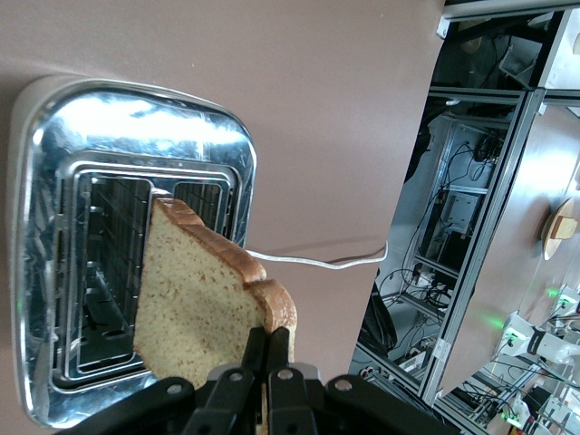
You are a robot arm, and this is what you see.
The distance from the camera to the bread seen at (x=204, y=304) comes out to 17.8 centimetres.
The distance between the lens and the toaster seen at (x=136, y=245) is 25.6 centimetres.
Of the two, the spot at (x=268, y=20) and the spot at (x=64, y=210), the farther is the spot at (x=268, y=20).
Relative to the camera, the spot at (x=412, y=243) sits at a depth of 227.0 centimetres.
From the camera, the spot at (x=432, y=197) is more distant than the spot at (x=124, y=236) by 196.6 centimetres.
